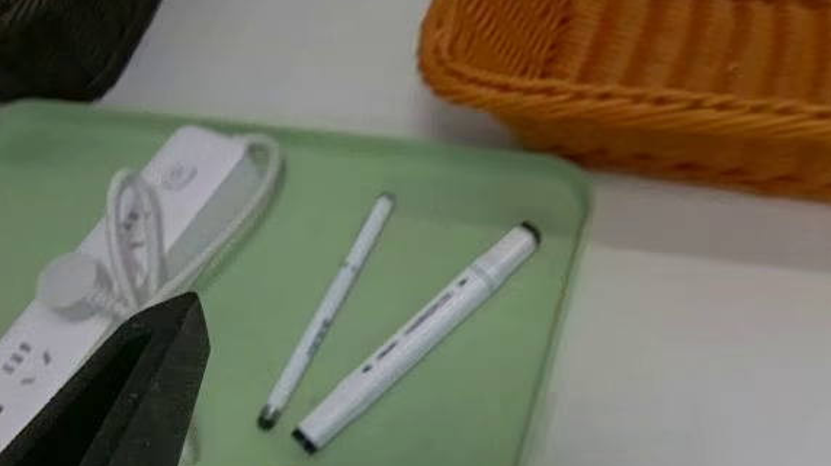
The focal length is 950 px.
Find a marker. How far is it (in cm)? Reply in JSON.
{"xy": [472, 286], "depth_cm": 43.0}
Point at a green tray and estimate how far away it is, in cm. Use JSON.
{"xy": [422, 460], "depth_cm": 40.9}
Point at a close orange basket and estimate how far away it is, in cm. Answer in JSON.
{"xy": [776, 13], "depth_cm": 49.6}
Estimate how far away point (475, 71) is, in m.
0.395
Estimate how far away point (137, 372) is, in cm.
10.0
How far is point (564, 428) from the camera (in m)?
0.407
